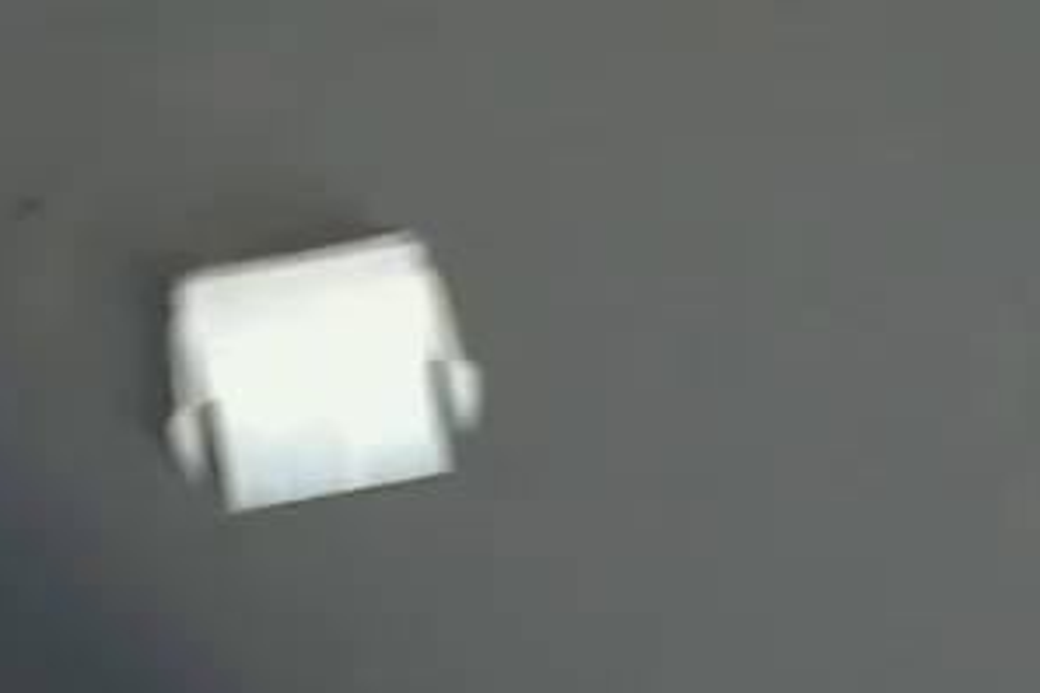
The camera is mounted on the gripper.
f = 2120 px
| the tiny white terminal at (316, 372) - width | 3 cm |
